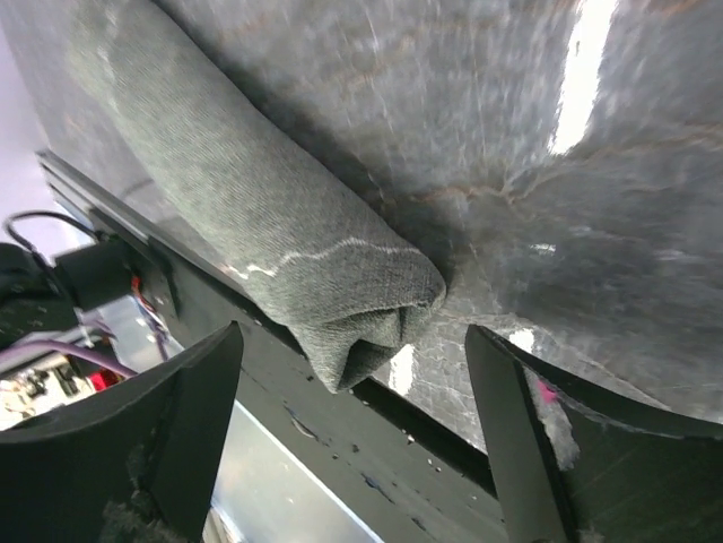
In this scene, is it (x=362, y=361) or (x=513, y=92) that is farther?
(x=362, y=361)

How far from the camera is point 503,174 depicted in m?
0.13

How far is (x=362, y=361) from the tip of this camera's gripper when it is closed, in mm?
41

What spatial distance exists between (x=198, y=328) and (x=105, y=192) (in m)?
0.19

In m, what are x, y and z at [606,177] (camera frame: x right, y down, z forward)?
(0.063, -0.024, 0.111)

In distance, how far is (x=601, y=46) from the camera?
101mm

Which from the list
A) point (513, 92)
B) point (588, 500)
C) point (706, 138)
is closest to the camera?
point (588, 500)

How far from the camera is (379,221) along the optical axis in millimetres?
156

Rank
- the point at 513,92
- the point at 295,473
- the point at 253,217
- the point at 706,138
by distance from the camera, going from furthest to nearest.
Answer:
the point at 295,473 > the point at 253,217 > the point at 513,92 > the point at 706,138

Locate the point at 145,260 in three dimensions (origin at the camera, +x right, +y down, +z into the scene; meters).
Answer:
(-0.199, -0.011, 0.407)

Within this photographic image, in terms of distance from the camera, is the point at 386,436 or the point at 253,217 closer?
the point at 253,217

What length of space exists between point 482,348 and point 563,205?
4.6cm

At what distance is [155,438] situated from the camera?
0.277 feet

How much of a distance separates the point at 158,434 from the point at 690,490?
86mm

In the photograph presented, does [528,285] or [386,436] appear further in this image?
[386,436]

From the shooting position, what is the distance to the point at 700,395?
116mm

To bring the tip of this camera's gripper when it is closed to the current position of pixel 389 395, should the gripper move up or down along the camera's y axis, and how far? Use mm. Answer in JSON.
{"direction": "down", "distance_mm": 43}

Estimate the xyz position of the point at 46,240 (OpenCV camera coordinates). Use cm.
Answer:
(-47.5, -4.9, 66.5)

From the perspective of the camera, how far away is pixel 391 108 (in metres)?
0.15

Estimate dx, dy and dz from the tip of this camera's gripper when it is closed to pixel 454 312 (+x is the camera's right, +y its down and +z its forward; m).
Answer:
(0.038, -0.006, 0.019)

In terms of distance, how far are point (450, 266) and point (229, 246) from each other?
0.277ft

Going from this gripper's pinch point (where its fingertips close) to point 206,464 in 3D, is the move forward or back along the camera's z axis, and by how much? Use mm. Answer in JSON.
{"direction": "back", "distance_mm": 38}

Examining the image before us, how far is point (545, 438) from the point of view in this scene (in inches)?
3.40

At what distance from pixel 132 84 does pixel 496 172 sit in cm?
17.2

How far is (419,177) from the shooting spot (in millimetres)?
154

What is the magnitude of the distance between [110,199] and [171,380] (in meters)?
0.42

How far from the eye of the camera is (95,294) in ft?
1.36
